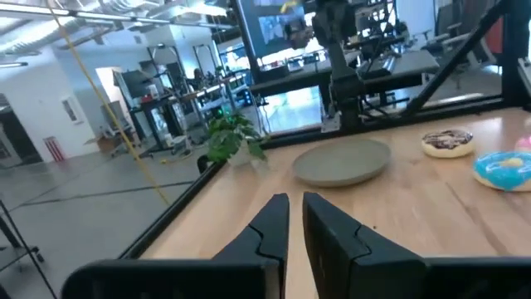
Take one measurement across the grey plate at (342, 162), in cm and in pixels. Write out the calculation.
Actual span ≈ 18.9 cm
Edges: (294, 172), (391, 154)
Span in pixels = √((391 − 294)² + (172 − 154)²) = 99 px
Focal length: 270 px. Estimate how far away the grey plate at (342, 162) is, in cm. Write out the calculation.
Depth = focal length × actual span / span in pixels = 270 × 18.9 / 99 = 51.5 cm
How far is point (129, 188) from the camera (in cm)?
315.5
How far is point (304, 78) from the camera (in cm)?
113.6
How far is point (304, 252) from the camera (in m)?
0.35
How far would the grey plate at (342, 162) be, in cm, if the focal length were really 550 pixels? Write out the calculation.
Depth = focal length × actual span / span in pixels = 550 × 18.9 / 99 = 105.0 cm
